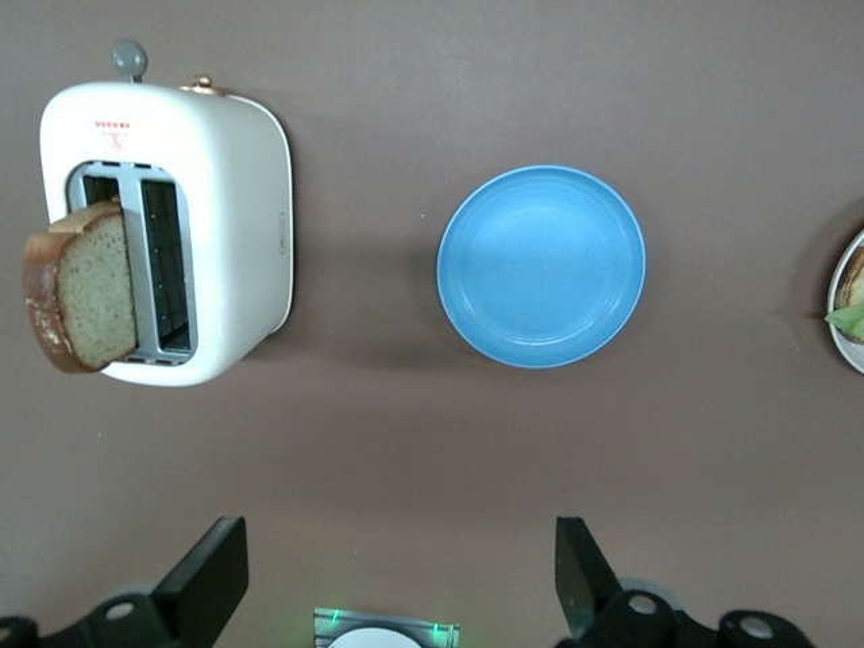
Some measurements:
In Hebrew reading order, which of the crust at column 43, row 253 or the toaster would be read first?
the toaster
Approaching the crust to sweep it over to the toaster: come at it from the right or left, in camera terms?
left
